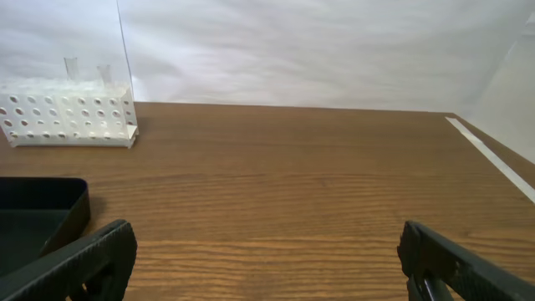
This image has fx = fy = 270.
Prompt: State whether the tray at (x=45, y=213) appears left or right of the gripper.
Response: Left.

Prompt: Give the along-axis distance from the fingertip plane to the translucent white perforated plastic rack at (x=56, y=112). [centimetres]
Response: 28 cm.

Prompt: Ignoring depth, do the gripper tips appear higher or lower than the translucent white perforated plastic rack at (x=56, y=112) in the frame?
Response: Lower.

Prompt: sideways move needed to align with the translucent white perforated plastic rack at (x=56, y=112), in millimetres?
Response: Left 334 mm.

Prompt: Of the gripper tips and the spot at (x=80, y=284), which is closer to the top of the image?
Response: The gripper tips.

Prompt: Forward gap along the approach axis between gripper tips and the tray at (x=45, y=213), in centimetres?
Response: 14 cm.

